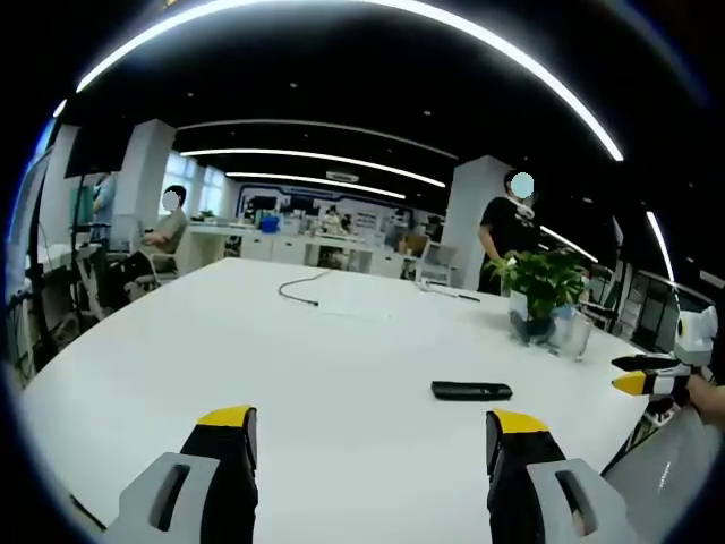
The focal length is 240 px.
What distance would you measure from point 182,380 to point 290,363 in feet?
0.578

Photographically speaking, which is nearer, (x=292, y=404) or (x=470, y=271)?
(x=292, y=404)

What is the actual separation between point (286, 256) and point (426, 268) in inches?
62.71

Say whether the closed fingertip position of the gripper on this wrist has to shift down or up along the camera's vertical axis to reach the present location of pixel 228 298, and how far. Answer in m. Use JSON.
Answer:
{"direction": "up", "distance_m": 0.036}

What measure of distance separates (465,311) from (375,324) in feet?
1.474

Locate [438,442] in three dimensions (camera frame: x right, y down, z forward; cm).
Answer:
(7.7, 18.1, 24.4)

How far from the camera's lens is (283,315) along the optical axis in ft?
1.726

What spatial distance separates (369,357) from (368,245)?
8.448 ft

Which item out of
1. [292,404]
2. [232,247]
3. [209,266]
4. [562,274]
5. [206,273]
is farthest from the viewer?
[232,247]

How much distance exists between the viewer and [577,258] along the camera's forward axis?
651 mm

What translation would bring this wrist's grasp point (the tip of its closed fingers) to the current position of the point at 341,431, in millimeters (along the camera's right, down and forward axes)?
(-37, 109, 118)

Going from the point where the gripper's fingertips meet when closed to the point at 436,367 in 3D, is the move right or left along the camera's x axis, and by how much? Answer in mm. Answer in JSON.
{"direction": "right", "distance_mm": 117}

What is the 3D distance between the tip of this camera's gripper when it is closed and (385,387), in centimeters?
24.0

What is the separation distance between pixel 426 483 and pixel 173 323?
0.504 metres

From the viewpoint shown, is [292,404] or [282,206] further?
[282,206]

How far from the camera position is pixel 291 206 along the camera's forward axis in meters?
4.644

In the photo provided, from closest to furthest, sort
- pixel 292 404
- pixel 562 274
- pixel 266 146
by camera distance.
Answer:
pixel 292 404 < pixel 562 274 < pixel 266 146

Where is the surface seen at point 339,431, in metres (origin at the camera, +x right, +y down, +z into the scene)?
(-0.042, 0.159, 0.242)

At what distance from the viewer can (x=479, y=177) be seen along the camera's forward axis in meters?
2.882

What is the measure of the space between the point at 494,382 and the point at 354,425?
28.8 cm

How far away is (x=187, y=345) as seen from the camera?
0.308 m

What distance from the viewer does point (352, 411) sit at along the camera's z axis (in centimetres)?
27.9

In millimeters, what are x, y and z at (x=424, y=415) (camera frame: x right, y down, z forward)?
(66, 167, 293)

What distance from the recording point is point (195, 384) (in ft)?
0.775

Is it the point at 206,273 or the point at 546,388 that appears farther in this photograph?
the point at 206,273

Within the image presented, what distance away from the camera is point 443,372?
0.416 m

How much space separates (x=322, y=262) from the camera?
166.57 inches
